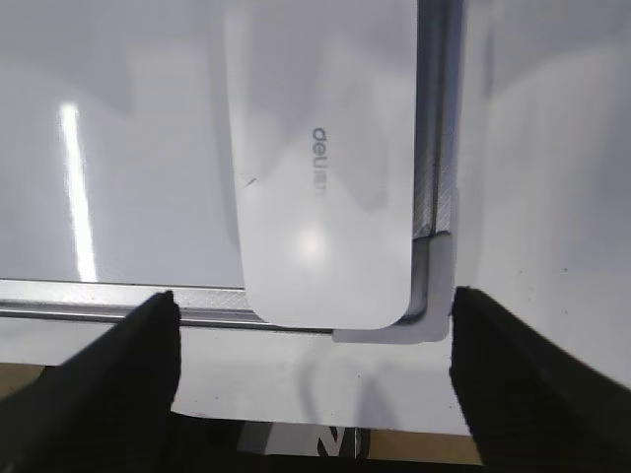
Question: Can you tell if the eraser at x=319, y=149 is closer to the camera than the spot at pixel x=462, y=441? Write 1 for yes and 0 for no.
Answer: 1

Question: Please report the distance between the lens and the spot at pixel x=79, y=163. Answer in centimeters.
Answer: 21.1cm from the camera.

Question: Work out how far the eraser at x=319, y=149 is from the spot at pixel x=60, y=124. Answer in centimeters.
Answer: Estimated: 12.0cm.

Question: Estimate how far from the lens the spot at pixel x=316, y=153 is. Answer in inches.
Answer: Looks like 6.4in.

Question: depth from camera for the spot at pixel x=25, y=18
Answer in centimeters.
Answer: Estimated at 19.8cm.

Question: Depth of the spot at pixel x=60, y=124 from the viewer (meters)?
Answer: Approximately 0.207m.

